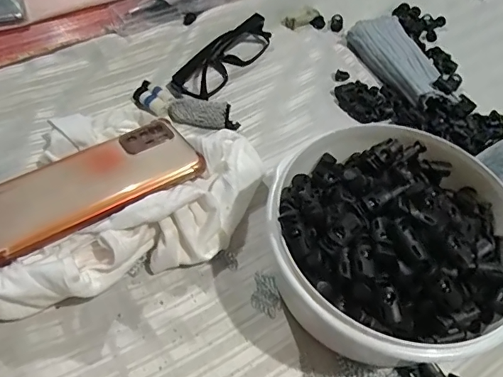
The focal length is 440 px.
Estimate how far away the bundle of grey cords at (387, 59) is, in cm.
44.8
